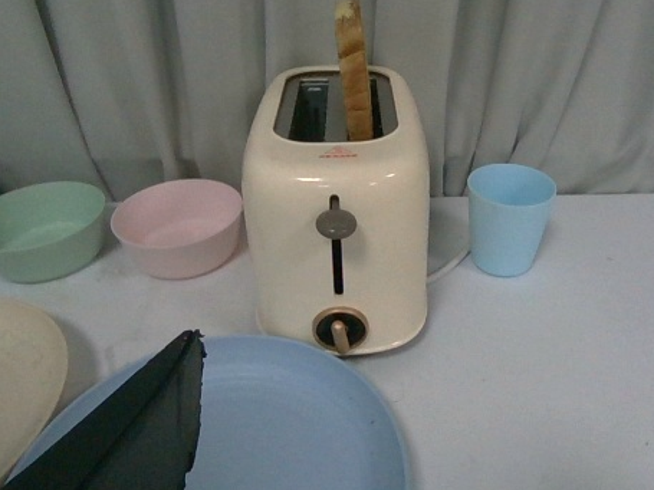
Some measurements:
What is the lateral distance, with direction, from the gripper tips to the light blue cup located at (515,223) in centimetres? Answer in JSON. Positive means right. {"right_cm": 12}
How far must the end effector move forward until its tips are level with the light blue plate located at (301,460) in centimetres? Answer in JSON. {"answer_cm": 15}
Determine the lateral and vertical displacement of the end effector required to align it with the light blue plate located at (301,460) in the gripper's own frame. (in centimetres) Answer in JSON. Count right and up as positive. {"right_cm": -5, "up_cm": -25}
